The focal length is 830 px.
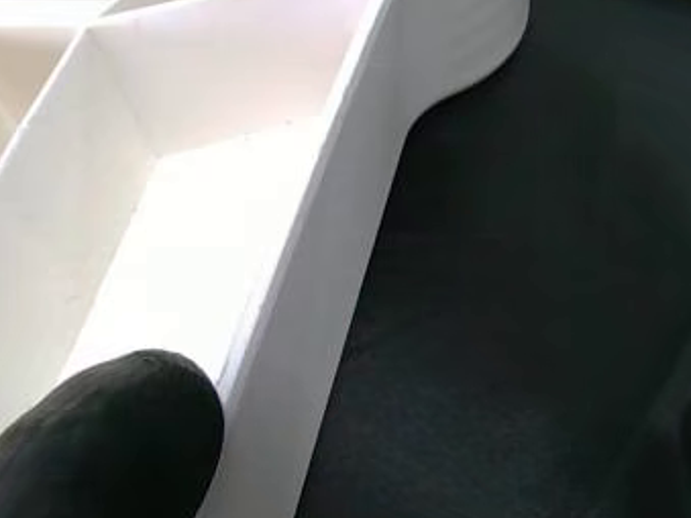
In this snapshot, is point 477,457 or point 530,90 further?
point 530,90

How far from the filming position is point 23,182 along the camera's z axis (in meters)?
0.137

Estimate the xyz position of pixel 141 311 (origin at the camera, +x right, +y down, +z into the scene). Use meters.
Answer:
(-0.035, 0.009, 0.145)

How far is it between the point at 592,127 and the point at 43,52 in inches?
4.03

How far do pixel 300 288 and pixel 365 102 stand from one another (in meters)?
0.033

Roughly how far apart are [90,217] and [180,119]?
0.026m

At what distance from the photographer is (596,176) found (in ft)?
0.493

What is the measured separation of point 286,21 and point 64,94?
0.131 ft

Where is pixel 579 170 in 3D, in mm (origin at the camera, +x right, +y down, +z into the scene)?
(43, -16, 152)

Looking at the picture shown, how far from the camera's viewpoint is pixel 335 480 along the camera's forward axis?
12.2 cm

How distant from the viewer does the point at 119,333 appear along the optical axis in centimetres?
14.4

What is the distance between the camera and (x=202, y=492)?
9.0 centimetres

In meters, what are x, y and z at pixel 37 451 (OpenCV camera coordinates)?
(-0.026, 0.017, 0.071)

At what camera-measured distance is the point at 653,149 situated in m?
0.152

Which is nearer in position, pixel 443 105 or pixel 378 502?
pixel 378 502

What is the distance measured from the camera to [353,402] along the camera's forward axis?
131 millimetres

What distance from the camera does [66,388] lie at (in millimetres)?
83

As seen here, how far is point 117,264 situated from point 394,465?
6.8 centimetres

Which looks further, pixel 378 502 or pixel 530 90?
pixel 530 90

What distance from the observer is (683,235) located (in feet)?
0.455

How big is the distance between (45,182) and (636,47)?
0.381 ft
